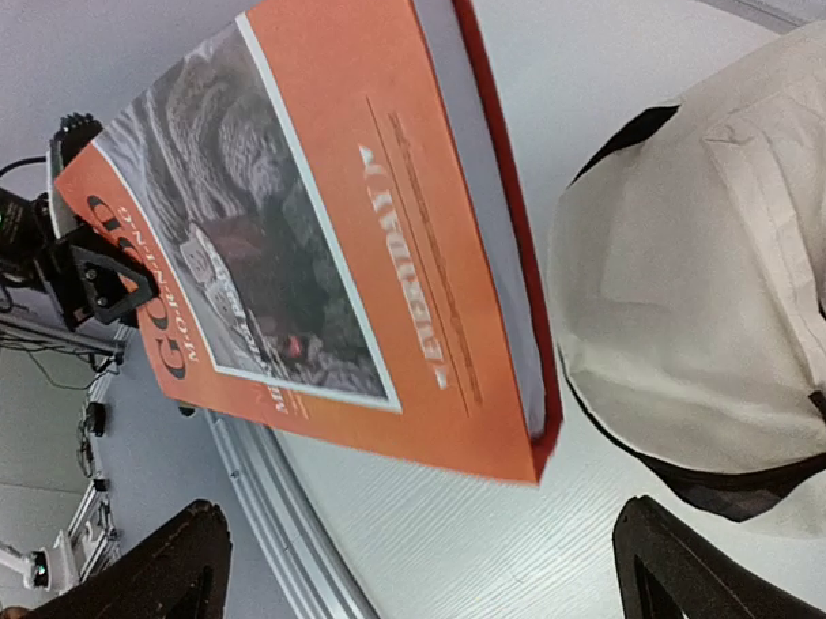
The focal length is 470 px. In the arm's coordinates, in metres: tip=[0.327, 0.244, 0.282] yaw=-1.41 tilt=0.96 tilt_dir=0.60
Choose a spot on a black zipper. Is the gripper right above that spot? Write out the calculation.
Black zipper: at (799, 470)
Going straight down, the gripper lands at: (621, 475)
Error right in the image ≈ 0.130 m
Error up in the image ≈ -0.013 m
Image right, in the arm's axes = (cos(yaw), sin(yaw)) = (cos(-1.41), sin(-1.41)) = (0.160, -0.987)
Image up, in the arm's axes = (-sin(yaw), cos(yaw)) = (0.987, 0.160)
Move = error right × image right + error up × image up = 0.130 × (0.160, -0.987) + (-0.013) × (0.987, 0.160) = (0.008, -0.130) m
New position = tip + move = (0.327, 0.244) + (0.008, -0.130) = (0.335, 0.114) m
Distance to move = √(0.008² + (-0.130)²) = 0.130 m
Lined up (within 0.02 m)? 0.130 ≥ 0.02, so no
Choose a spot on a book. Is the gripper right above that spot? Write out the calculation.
Book: at (313, 191)
Going straight down, the gripper lands at: (621, 475)
Error right in the image ≈ -0.037 m
Error up in the image ≈ 0.092 m
Image right, in the arm's axes = (cos(yaw), sin(yaw)) = (cos(-1.41), sin(-1.41)) = (0.160, -0.987)
Image up, in the arm's axes = (-sin(yaw), cos(yaw)) = (0.987, 0.160)
Move = error right × image right + error up × image up = -0.037 × (0.160, -0.987) + 0.092 × (0.987, 0.160) = (0.085, 0.051) m
New position = tip + move = (0.327, 0.244) + (0.085, 0.051) = (0.412, 0.295) m
Distance to move = √(0.085² + 0.051²) = 0.099 m
Lined up (within 0.02 m)? 0.099 ≥ 0.02, so no
